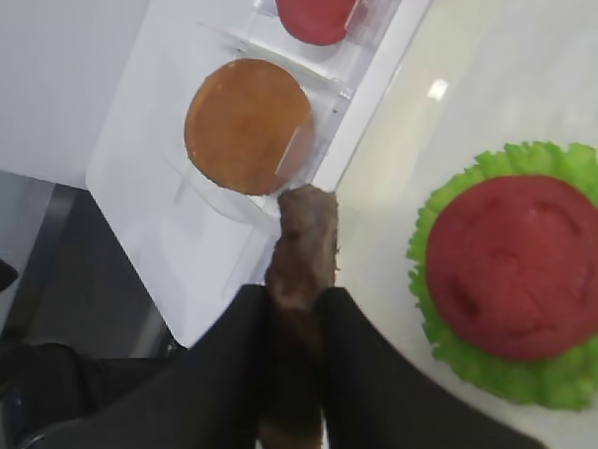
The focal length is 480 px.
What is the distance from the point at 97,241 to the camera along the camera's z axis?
67.7 centimetres

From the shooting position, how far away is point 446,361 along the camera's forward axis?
0.781ft

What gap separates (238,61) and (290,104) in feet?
0.153

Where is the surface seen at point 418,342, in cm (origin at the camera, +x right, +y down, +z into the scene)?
(6.8, 6.7, 27.4)

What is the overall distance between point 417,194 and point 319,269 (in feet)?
0.625

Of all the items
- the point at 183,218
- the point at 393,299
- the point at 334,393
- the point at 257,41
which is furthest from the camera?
the point at 183,218

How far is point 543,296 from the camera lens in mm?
204

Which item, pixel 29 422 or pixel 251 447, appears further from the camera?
pixel 29 422

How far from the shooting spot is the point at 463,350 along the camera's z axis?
0.758ft

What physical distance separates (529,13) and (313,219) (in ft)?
0.725

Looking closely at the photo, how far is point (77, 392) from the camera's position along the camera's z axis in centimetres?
37.3

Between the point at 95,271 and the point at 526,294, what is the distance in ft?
1.937

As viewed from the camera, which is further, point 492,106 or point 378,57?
point 378,57

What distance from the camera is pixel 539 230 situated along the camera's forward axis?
209mm

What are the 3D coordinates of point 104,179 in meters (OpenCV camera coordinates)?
(-0.271, -0.063, 0.673)

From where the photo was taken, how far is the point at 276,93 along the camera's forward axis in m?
0.332

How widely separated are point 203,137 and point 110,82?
450 millimetres

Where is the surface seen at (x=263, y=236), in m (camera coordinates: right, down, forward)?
(-0.029, 0.010, 0.395)

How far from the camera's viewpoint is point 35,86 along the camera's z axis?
634 mm

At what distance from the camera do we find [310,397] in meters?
0.112

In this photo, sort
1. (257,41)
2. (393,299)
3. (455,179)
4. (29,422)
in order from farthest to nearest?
(257,41)
(29,422)
(393,299)
(455,179)

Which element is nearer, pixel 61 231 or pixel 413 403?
pixel 413 403
